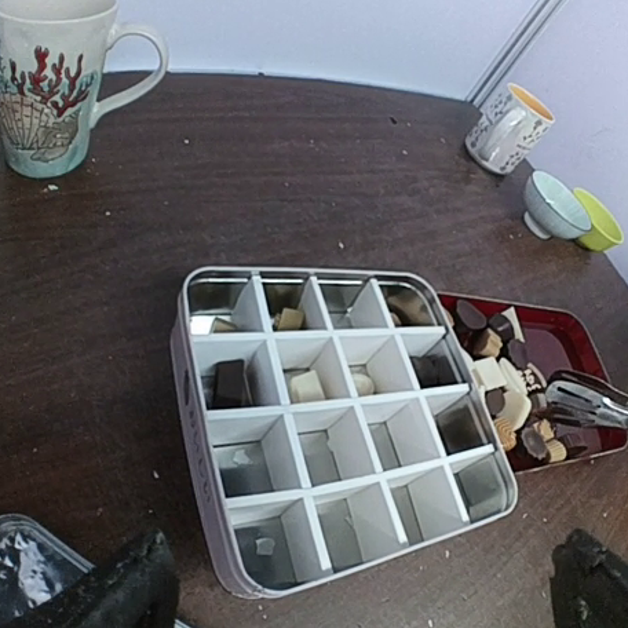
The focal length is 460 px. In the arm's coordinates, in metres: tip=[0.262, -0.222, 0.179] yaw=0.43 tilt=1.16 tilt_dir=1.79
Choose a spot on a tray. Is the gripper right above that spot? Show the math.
Tray: at (316, 490)
Going straight down, the gripper lands at: (244, 595)
Offset right in the image ~ 0.029 m
Offset up in the image ~ 0.057 m
Image right, in the arm's axes = (cos(yaw), sin(yaw)) = (cos(0.43), sin(0.43)) = (0.909, 0.417)
Image up, in the arm's axes = (-sin(yaw), cos(yaw)) = (-0.417, 0.909)
Move = offset right * image right + offset up * image up = 0.029 * (0.909, 0.417) + 0.057 * (-0.417, 0.909) = (0.003, 0.064) m
Goal = tip + move = (0.262, -0.222) + (0.003, 0.064) = (0.265, -0.158) m
Length of the move = sqrt(0.003**2 + 0.064**2) = 0.064 m
Lined up (within 0.02 m)? 0.064 >= 0.02, so no
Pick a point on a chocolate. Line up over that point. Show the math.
Chocolate: at (230, 384)
Going straight down, the gripper lands at: (244, 595)
Offset right in the image ~ -0.020 m
Offset up in the image ~ 0.116 m
Image right, in the arm's axes = (cos(yaw), sin(yaw)) = (cos(0.43), sin(0.43)) = (0.909, 0.417)
Image up, in the arm's axes = (-sin(yaw), cos(yaw)) = (-0.417, 0.909)
Move = offset right * image right + offset up * image up = -0.020 * (0.909, 0.417) + 0.116 * (-0.417, 0.909) = (-0.067, 0.097) m
Goal = tip + move = (0.262, -0.222) + (-0.067, 0.097) = (0.195, -0.125) m
Length of the move = sqrt((-0.067)**2 + 0.097**2) = 0.118 m
Already lined up (within 0.02 m)? 0.118 >= 0.02, so no
